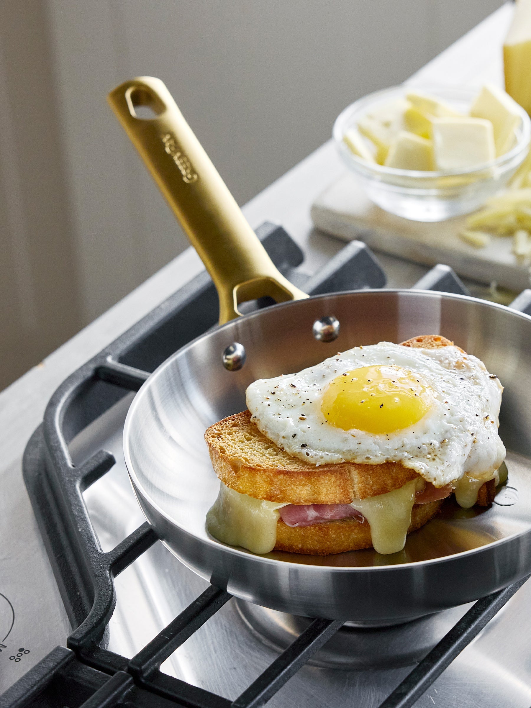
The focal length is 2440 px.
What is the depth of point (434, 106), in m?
1.337
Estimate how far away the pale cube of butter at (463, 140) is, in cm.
130.4
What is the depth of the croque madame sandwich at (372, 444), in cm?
109.8
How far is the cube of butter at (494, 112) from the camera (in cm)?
133.3
